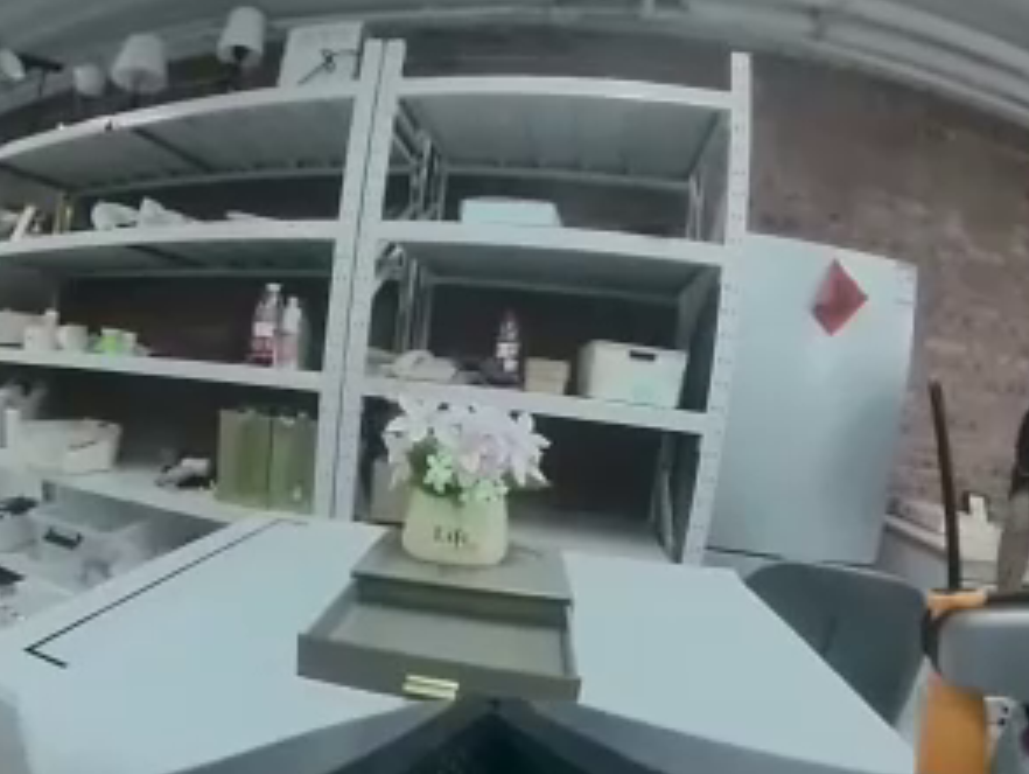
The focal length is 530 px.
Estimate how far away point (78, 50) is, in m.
2.19
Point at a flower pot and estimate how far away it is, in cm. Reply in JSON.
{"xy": [453, 534], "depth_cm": 58.6}
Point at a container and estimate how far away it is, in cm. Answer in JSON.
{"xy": [610, 369], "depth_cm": 128.8}
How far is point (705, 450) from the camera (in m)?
1.24
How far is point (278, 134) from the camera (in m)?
1.63
